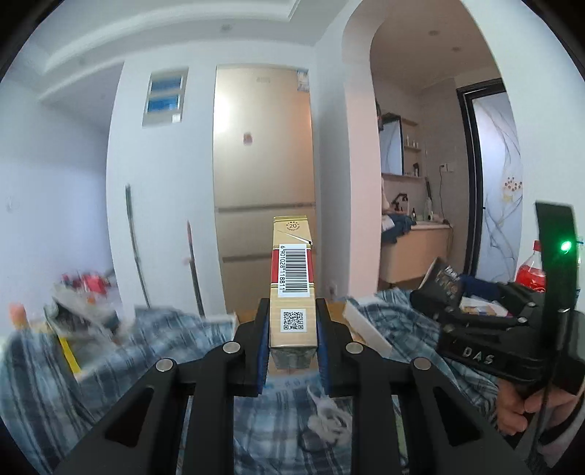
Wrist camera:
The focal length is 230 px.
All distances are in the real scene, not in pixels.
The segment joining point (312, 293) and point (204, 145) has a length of 1.615 m.
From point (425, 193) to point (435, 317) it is 2.268 m.
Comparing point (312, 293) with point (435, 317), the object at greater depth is point (435, 317).
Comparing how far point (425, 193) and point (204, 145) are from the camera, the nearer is point (204, 145).
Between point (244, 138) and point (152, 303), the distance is 1.405 m.
